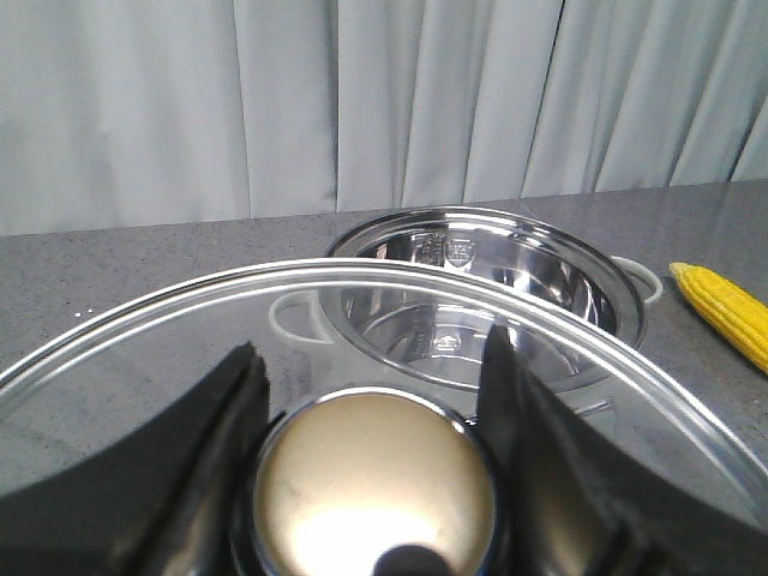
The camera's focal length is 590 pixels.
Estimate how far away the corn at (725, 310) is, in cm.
59.0
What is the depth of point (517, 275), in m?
0.521
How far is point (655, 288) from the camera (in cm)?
45.8
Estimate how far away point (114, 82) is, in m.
0.657
